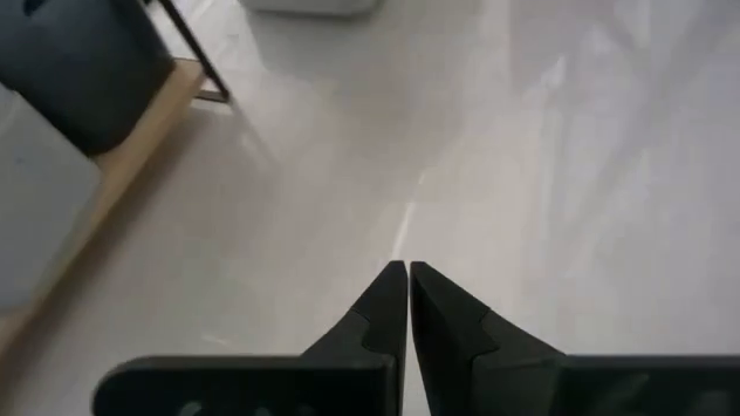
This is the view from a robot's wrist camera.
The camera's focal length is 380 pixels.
Between the spot at (x=361, y=277) and the spot at (x=226, y=204), which is at greater depth?
the spot at (x=226, y=204)
What's the distance from my viewpoint to the spot at (x=87, y=96)?
11.7 inches
Please determine how far apart the spot at (x=232, y=24) and the spot at (x=226, y=204) are.
10.2 inches
closer to camera: the spot at (x=547, y=266) or the spot at (x=365, y=131)?
the spot at (x=547, y=266)
Estimate the true distance between the spot at (x=547, y=266) and the spot at (x=87, y=96).
14.6 inches
What's the straight distance from the spot at (x=365, y=131) over to the spot at (x=0, y=152)?
10.0 inches
